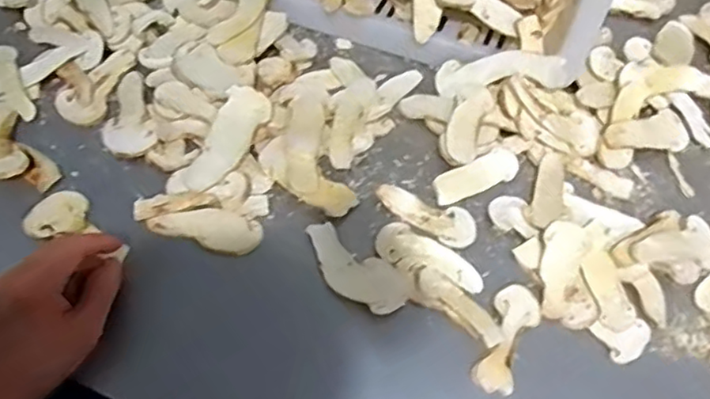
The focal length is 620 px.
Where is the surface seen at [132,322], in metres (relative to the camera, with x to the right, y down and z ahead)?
(-0.160, 0.089, 0.449)

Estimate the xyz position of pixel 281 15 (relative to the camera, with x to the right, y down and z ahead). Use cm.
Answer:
(-6.8, -17.0, 57.7)

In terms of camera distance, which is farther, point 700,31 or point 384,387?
point 700,31

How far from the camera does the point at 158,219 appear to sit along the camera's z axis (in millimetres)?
479

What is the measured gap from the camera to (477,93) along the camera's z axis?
53.1cm

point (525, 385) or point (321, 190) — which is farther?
point (321, 190)

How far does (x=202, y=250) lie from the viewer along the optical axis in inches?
18.77

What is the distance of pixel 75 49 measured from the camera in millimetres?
546

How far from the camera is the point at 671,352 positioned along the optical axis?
44.9cm

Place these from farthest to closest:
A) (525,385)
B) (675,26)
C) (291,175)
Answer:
(675,26) → (291,175) → (525,385)

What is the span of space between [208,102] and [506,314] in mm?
297

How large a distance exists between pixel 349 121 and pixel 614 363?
0.914ft

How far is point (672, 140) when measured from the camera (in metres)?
0.536

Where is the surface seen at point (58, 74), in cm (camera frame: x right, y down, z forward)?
(-25.6, -10.8, 54.0)

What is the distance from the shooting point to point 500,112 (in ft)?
1.733

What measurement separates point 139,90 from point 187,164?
9.2 centimetres

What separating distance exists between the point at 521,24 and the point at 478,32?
48 millimetres

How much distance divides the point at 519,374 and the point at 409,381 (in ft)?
0.258

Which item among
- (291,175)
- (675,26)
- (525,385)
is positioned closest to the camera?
(525,385)

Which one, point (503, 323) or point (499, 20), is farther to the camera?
point (499, 20)

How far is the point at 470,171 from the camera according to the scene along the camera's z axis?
1.669 ft

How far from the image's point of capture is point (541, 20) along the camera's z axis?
0.536 metres

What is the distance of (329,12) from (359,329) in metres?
0.285
